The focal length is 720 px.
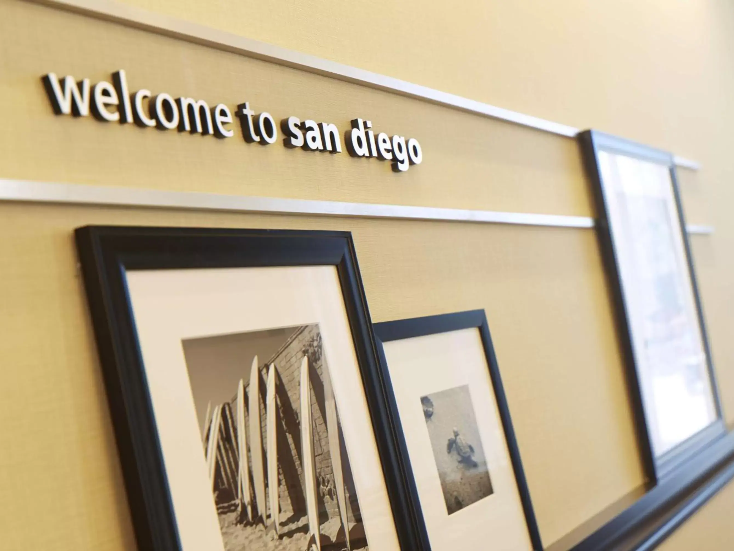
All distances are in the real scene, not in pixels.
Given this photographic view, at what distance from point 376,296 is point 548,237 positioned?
83 cm

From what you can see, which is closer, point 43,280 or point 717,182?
point 43,280

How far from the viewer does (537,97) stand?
220 centimetres

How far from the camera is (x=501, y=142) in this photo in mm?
1987

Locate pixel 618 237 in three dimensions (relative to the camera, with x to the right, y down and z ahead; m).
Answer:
(0.84, -0.13, 2.43)

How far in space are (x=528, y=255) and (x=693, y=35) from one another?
7.35 ft

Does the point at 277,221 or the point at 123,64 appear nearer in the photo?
the point at 123,64

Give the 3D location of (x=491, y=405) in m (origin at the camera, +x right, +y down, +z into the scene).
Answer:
(0.29, 0.30, 1.69)

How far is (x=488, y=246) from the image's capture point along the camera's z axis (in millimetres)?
1839

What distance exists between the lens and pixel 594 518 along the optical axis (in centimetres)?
199

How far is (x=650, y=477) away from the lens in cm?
230

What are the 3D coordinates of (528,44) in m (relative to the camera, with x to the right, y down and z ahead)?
(0.49, -0.70, 2.20)

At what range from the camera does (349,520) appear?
4.12ft

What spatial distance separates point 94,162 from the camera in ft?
3.38

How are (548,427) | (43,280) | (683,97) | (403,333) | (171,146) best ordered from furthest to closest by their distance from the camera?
(683,97) > (548,427) > (403,333) > (171,146) > (43,280)

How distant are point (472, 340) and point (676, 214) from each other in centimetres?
157

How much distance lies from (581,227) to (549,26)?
65 centimetres

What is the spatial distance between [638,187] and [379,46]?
4.52ft

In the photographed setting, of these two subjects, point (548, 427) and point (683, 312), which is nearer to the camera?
point (548, 427)

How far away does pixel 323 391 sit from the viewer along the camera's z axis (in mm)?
1274

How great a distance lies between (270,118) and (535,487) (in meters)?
1.12

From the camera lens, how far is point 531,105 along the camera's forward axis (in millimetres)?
2168

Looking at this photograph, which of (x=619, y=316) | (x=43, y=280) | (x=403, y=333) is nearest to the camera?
(x=43, y=280)
